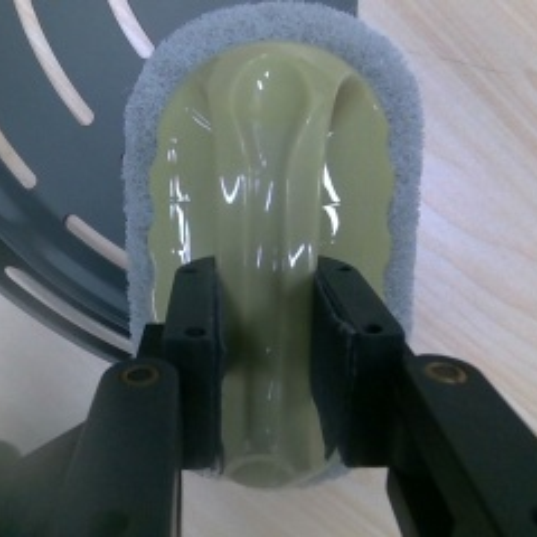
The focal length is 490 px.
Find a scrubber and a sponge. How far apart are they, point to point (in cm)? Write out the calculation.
Scrubber: at (274, 115), depth ≈ 9.5 cm
Sponge: at (267, 464), depth ≈ 10.4 cm
Gap across the image ≈ 7.2 cm
Depth gap = 10.4 - 9.5 = 0.9 cm
Distance = √(gap across the image² + depth gap²) = √(7.2² + 0.9²) = 7.3 cm
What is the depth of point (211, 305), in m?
0.086
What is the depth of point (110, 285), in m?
0.236
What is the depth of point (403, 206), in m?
0.120
